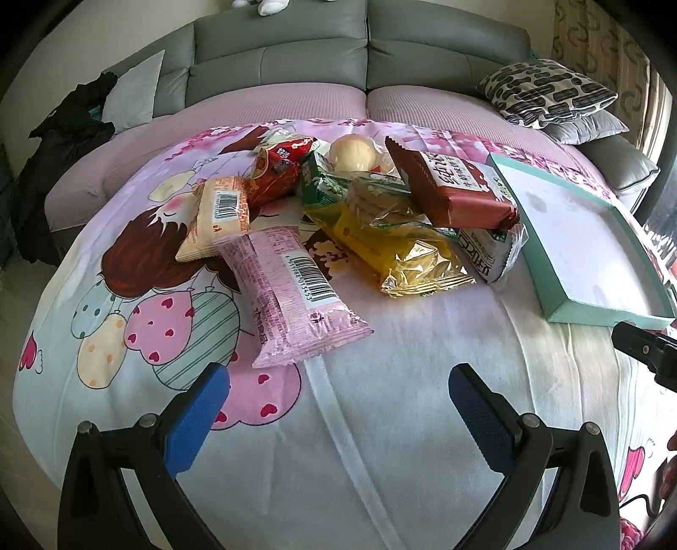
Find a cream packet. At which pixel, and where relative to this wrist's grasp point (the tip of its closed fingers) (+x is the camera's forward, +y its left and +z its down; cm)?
(216, 217), offset (5.2, 9.5, -9.3)

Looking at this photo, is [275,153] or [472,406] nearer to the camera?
[472,406]

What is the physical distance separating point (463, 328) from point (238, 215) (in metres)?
0.185

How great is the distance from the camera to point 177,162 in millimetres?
301

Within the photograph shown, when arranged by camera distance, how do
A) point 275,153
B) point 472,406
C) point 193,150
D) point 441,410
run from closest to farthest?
point 472,406, point 441,410, point 275,153, point 193,150

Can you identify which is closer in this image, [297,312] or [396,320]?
[297,312]

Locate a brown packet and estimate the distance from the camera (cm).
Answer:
(457, 186), 11.3 cm

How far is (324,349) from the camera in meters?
0.134

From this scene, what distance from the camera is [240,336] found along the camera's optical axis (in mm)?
152

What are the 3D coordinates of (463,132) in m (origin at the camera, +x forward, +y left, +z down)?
(0.399, -0.249, -0.314)

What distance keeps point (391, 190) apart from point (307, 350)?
3.85 inches

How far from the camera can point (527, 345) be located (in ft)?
0.466

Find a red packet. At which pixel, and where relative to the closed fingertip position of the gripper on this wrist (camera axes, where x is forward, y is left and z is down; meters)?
(279,165), offset (0.071, 0.050, -0.143)

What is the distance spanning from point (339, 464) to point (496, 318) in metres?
0.138

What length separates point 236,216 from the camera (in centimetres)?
18.7

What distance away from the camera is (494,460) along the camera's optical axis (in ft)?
0.197

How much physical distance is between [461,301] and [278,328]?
12.3cm

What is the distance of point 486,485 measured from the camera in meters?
0.093

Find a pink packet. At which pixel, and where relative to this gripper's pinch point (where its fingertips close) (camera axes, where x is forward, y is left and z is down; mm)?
(292,296), offset (0, 23, -32)

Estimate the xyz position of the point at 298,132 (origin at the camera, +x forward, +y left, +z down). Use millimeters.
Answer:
(329, 57, -235)

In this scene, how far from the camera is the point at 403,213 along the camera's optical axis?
0.129m

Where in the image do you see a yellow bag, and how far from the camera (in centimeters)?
[405,257], 14.6 centimeters
